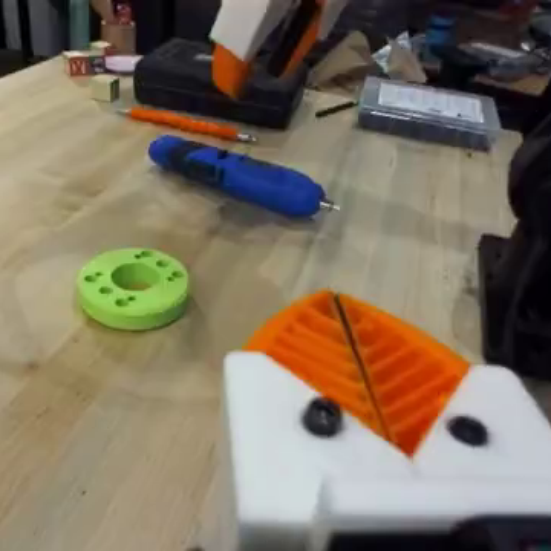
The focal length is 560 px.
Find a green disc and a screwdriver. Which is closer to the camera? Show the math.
Green disc: at (132, 282), depth ≈ 45.7 cm
Screwdriver: at (271, 185), depth ≈ 56.2 cm
Comparison: 45.7 < 56.2
Closer: green disc
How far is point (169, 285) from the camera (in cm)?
43.5
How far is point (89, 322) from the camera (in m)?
0.422
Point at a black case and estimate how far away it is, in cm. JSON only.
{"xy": [172, 74], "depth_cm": 77.9}
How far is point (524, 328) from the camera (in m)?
0.431
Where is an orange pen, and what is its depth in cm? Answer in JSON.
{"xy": [163, 117], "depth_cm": 75.9}
